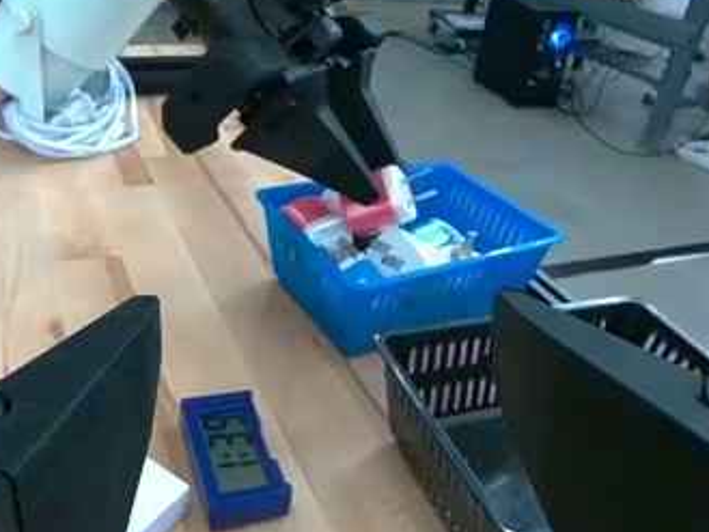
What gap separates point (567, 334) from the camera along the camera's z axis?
0.091 metres

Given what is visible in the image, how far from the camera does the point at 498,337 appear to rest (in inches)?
4.19

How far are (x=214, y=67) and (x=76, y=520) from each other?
0.851 ft

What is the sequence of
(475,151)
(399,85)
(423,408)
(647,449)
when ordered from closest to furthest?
(647,449), (423,408), (475,151), (399,85)

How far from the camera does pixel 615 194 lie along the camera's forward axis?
2.792 meters

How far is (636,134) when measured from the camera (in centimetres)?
344.1

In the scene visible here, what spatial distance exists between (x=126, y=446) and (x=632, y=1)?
391.3 cm

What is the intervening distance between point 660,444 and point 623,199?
9.426 feet

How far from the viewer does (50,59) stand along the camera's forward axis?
54.4 cm

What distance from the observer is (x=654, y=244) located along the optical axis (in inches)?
97.33

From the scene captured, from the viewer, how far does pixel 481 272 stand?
40.0cm

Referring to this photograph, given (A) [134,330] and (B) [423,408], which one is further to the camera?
(B) [423,408]

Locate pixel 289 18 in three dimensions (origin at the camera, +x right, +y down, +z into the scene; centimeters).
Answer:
(-3.4, -13.0, 35.8)

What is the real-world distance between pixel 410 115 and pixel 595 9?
3.271ft

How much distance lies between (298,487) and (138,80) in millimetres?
536

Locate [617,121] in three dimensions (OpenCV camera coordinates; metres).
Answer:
(1.280, -0.717, 3.572)

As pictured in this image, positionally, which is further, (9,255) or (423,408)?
(9,255)

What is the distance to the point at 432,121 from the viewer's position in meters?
3.249

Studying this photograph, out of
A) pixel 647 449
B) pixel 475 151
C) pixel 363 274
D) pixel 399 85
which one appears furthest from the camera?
pixel 399 85

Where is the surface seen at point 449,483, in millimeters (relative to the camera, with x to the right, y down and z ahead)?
(36, 85, 288)

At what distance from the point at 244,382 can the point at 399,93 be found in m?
3.328

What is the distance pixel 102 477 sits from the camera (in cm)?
7.9

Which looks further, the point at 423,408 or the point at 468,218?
the point at 468,218
